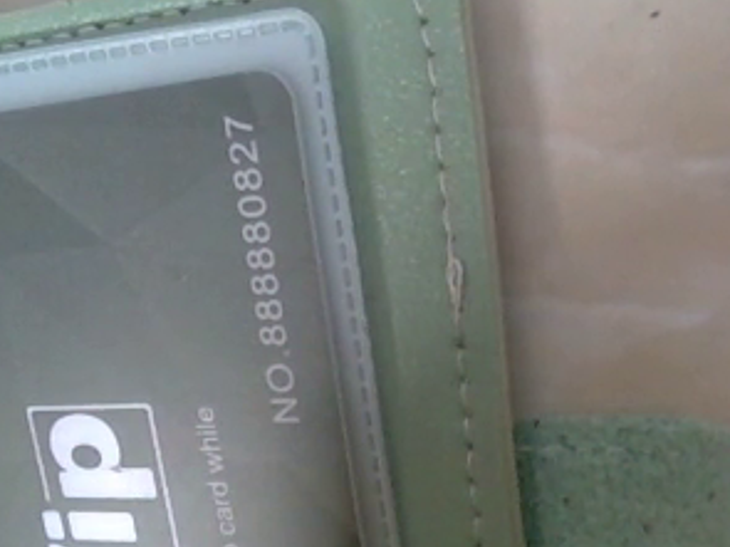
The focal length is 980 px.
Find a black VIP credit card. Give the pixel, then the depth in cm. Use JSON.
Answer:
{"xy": [107, 377], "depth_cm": 9.2}

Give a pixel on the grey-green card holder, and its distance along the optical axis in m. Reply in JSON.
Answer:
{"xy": [449, 209], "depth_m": 0.081}

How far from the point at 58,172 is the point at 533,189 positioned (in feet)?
0.141

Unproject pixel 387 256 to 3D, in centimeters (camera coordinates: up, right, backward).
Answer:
(0.1, 0.2, -8.2)

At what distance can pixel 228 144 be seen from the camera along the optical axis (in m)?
0.085

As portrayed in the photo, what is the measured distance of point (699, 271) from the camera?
0.078m

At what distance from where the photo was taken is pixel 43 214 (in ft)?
0.303

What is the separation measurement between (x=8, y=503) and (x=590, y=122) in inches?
2.68

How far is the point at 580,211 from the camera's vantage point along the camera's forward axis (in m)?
0.081

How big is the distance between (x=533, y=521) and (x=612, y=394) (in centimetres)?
1.3

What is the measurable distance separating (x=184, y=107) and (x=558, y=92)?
1.26 inches

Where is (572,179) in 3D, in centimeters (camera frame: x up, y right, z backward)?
(0.8, 1.7, -8.1)

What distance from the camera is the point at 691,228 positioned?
0.078m

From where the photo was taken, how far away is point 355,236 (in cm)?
8.2

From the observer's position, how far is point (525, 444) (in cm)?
8.3

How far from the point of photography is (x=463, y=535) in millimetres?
82
